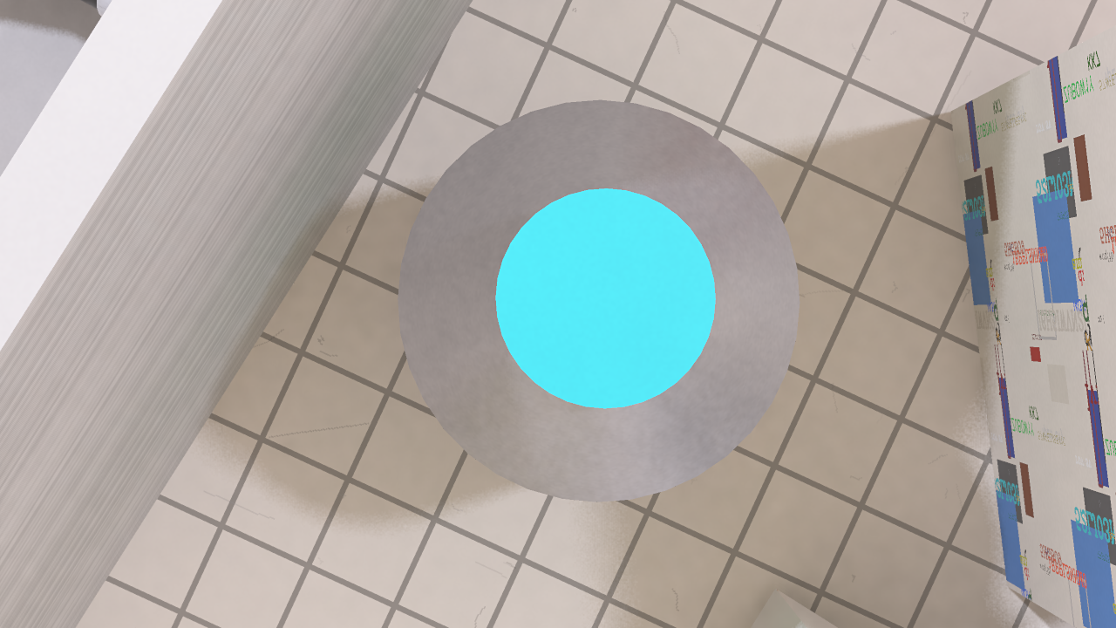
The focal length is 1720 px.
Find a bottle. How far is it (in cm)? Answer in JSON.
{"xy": [598, 301], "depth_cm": 23.4}
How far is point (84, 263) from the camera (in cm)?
20.4
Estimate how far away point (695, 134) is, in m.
0.27
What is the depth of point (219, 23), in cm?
19.8
